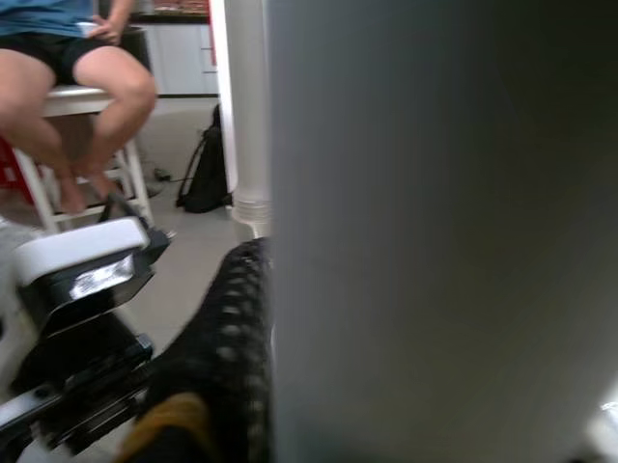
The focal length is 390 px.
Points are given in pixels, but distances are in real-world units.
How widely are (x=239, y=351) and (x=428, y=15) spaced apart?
0.059m

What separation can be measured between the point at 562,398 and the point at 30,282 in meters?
0.142

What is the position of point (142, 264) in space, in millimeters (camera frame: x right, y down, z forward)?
(-62, 14, 146)

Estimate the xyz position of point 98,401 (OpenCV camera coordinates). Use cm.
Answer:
(-8.5, 7.0, 15.7)

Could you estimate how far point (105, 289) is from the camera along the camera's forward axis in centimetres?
13.4

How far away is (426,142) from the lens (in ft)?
0.151

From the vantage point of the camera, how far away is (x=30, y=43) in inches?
33.97

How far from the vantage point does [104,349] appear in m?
0.154

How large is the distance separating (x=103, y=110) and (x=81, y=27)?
0.188 meters

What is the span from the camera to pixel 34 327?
0.134 meters

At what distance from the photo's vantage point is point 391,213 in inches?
2.00

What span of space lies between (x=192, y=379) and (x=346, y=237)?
36 mm

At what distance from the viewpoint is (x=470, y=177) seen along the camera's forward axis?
0.047 meters

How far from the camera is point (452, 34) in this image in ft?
0.133

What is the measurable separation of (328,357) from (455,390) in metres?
0.021

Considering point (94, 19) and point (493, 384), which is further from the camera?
point (94, 19)

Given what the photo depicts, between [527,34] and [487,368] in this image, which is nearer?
[527,34]

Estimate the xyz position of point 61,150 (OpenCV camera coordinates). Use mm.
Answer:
(-586, -181, 921)

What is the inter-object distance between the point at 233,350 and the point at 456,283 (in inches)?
1.57

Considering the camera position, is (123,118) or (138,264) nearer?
(138,264)

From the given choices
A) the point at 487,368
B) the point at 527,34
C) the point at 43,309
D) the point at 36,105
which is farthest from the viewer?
the point at 36,105

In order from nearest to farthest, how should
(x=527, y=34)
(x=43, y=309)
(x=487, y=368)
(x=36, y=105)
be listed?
(x=527, y=34)
(x=487, y=368)
(x=43, y=309)
(x=36, y=105)

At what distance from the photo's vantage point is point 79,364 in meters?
0.147
